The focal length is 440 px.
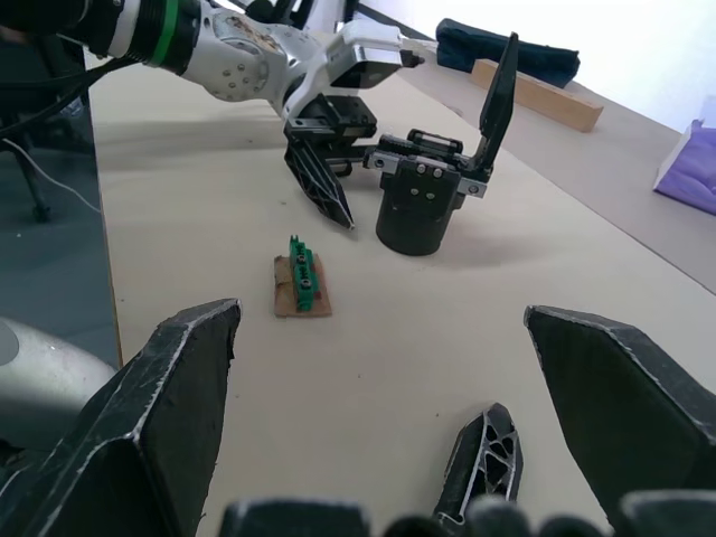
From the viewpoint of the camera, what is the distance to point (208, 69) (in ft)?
1.04

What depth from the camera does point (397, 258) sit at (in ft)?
0.93

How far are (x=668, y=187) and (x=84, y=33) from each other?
0.52m

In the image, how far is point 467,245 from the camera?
309 millimetres

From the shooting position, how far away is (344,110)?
314 millimetres

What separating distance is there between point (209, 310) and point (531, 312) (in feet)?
0.23

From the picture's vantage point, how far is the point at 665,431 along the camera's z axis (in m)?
0.06

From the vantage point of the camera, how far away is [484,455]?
6.69 inches

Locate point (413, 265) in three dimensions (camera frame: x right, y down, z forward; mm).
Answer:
(34, -2, 280)

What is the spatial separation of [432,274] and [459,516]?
0.15m

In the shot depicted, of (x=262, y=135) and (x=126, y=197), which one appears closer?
(x=126, y=197)

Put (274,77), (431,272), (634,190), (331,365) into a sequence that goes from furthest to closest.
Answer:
(634,190) > (274,77) > (431,272) > (331,365)

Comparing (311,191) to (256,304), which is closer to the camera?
(256,304)

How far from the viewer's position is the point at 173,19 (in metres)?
0.29

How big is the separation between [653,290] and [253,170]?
0.30 m

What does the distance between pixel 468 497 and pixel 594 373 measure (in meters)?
0.10

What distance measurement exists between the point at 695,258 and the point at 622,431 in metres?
0.36

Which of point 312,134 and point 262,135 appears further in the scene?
point 262,135

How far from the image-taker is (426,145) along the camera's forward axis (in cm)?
27.1

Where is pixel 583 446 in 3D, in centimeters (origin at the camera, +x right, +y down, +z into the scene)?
(4.3, 3.5, 8.5)

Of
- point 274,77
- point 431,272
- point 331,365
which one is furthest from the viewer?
point 274,77

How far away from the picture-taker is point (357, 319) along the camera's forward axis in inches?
9.21

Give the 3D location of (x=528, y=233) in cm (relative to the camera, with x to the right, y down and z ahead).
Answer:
(13.0, -2.7, 33.7)
